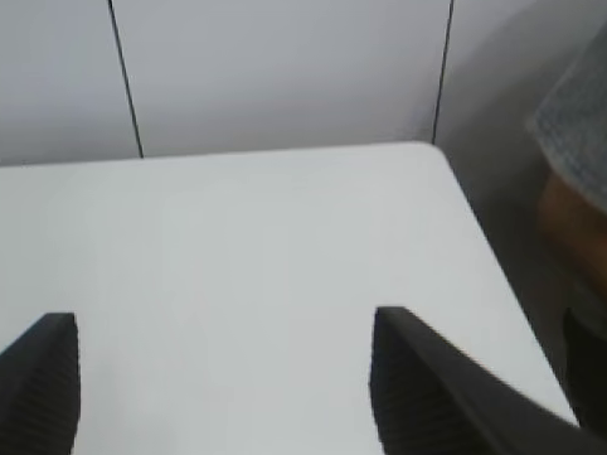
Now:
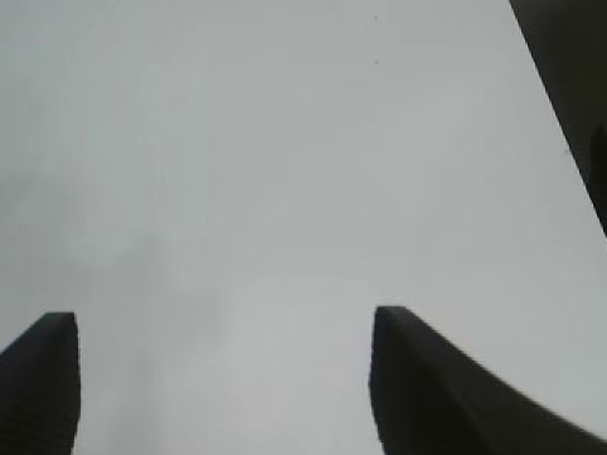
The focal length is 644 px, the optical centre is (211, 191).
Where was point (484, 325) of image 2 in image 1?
hidden
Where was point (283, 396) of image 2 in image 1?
out of view
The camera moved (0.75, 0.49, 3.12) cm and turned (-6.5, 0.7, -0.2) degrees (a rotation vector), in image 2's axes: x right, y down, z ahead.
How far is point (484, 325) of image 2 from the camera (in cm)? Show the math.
Match in image 1: hidden, so can't triangulate
Depth by eye ≈ 37.2 cm
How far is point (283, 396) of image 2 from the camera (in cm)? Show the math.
Match in image 1: out of view, so can't triangulate
Depth by eye ≈ 34.8 cm
